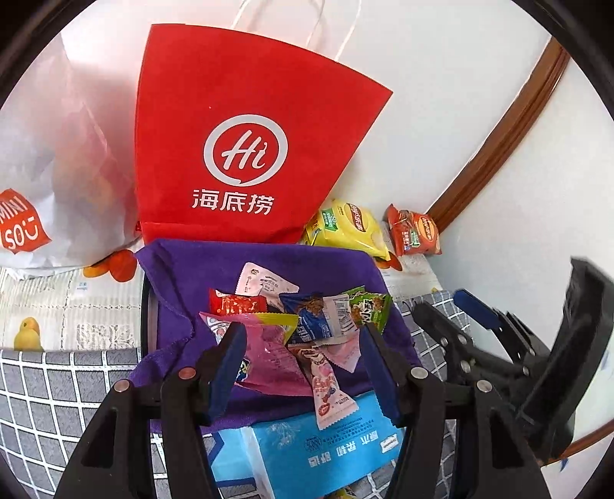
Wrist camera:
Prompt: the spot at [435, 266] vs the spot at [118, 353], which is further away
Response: Depth comparison of the spot at [435, 266] and the spot at [118, 353]: the farther is the spot at [435, 266].

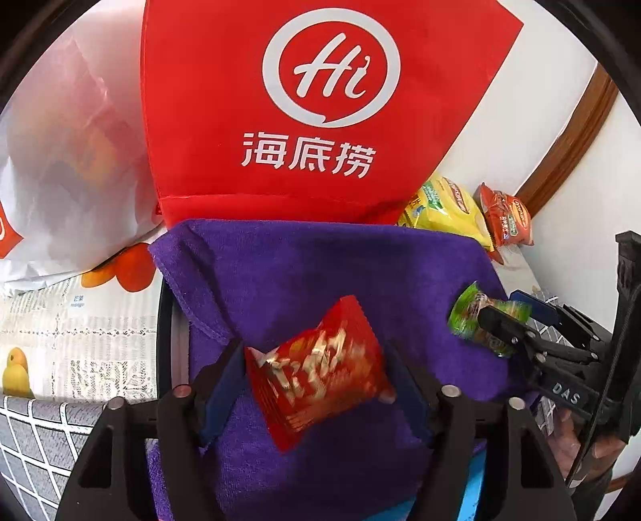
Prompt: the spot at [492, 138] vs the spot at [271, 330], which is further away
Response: Depth comparison of the spot at [492, 138] and the spot at [271, 330]: the farther is the spot at [492, 138].

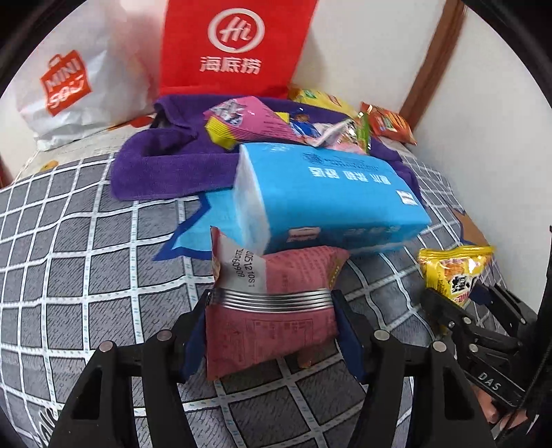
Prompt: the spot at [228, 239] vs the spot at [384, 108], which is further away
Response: Depth comparison of the spot at [228, 239] and the spot at [384, 108]: the farther is the spot at [384, 108].

